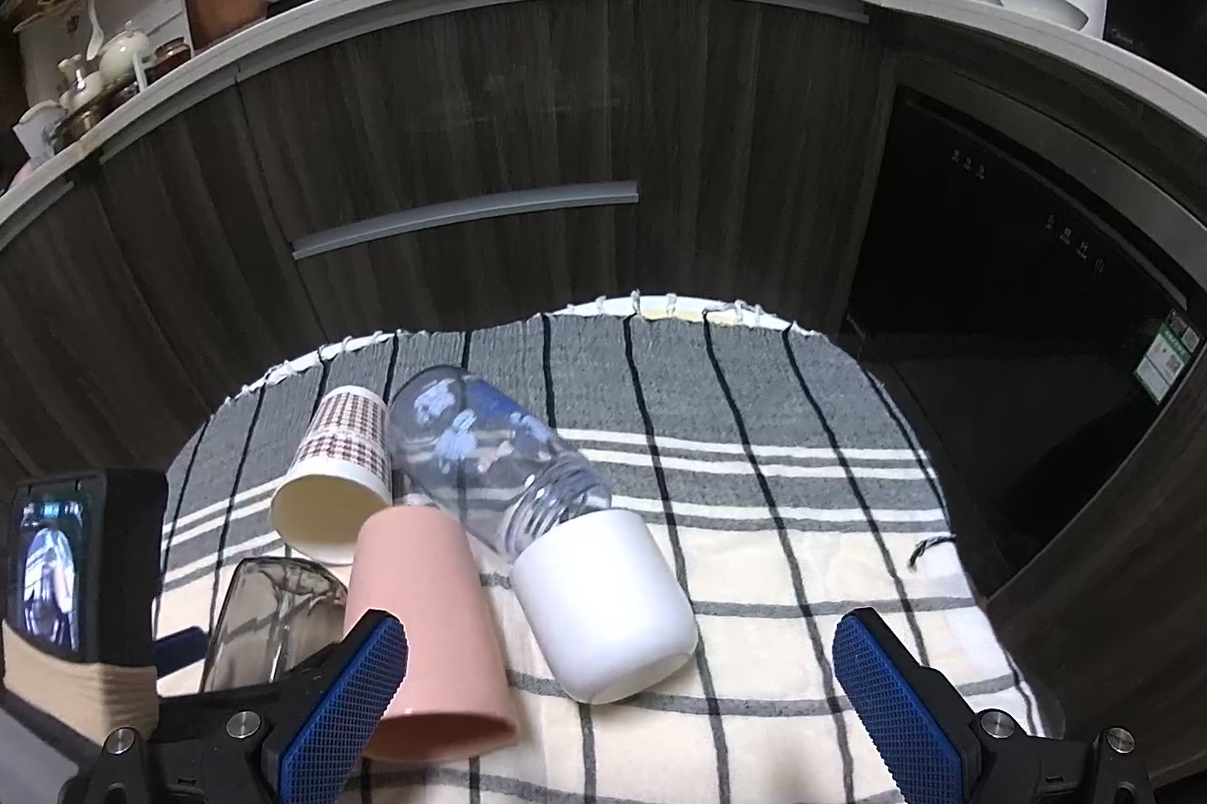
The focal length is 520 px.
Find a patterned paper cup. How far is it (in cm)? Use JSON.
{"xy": [334, 485], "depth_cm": 23.1}
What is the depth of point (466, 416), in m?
0.245
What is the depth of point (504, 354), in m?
0.382
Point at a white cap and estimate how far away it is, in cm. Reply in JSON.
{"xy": [609, 614], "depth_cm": 19.2}
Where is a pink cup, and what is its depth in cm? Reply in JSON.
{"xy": [413, 569], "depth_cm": 20.3}
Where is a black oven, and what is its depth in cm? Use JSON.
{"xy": [1032, 300], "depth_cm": 44.0}
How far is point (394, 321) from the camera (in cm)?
85.1
